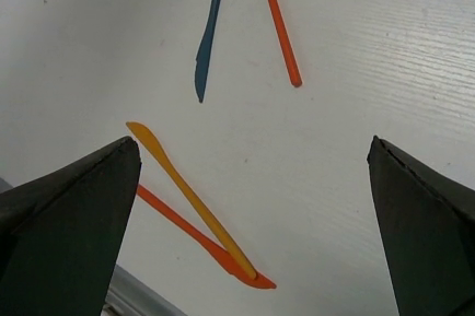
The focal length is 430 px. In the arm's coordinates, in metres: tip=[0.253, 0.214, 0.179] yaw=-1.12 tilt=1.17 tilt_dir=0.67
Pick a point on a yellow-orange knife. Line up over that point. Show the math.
Yellow-orange knife: pixel (143, 129)
Where the gripper would land: (377, 174)
Offset right in the picture ≈ -0.213 m
Offset up in the picture ≈ 0.045 m
Picture right, in the arm's axes = (cos(yaw), sin(yaw)) = (cos(-1.12), sin(-1.12)) = (0.436, -0.900)
Picture up, in the arm's axes = (-sin(yaw), cos(yaw)) = (0.900, 0.436)
Move = offset right × picture right + offset up × picture up = -0.213 × (0.436, -0.900) + 0.045 × (0.900, 0.436) = (-0.052, 0.211) m
New position = tip + move = (0.253, 0.214) + (-0.052, 0.211) = (0.201, 0.425) m
Distance to move = √((-0.052)² + 0.211²) = 0.217 m
Lined up to begin with (within 0.02 m)? 0.217 ≥ 0.02, so no
